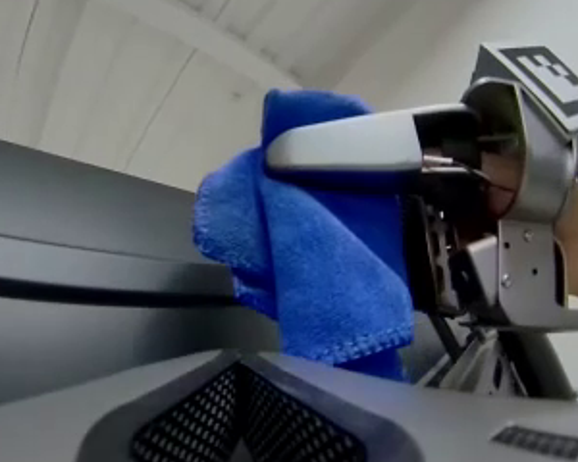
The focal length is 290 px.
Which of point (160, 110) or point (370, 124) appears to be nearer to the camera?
point (370, 124)

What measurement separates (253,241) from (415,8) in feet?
5.597

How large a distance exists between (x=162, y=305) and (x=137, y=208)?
79 millimetres

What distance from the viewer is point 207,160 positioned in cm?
175.2

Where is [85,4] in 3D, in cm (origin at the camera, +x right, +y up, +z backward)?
(-74.2, 89.6, -75.7)

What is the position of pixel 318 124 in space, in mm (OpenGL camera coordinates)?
(15, 50, -133)

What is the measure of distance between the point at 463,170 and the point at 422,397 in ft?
0.315

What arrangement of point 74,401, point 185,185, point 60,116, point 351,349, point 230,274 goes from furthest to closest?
point 185,185 → point 60,116 → point 230,274 → point 351,349 → point 74,401

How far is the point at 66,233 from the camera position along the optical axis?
0.412 feet

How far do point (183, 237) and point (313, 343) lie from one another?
123 mm

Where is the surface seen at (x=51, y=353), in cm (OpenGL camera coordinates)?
(-9.2, -5.2, -8.7)

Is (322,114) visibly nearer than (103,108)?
Yes

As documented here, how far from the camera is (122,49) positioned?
38.54 inches

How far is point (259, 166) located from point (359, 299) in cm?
7.5

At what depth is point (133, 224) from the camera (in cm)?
16.7

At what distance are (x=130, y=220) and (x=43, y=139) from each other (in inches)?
61.00

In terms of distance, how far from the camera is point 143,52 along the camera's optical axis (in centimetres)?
104.1

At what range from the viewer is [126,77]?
1094 millimetres

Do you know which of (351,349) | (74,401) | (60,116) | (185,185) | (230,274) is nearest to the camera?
(74,401)

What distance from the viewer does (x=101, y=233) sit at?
0.142 m

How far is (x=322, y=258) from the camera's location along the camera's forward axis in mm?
121

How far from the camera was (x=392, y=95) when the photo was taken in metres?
1.286
